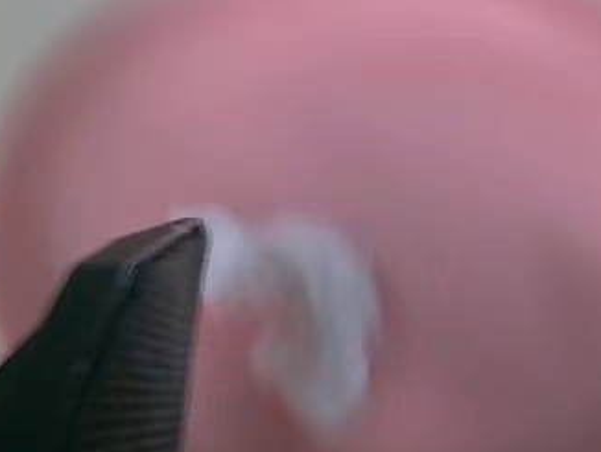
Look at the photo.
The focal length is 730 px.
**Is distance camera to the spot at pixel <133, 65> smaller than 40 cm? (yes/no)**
Yes.

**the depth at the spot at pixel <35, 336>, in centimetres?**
6.9

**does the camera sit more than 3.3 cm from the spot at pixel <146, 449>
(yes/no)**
Yes.

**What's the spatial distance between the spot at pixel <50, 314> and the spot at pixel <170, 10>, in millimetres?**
147

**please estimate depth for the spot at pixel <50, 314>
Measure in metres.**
0.072

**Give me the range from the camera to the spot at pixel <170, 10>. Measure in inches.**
8.0

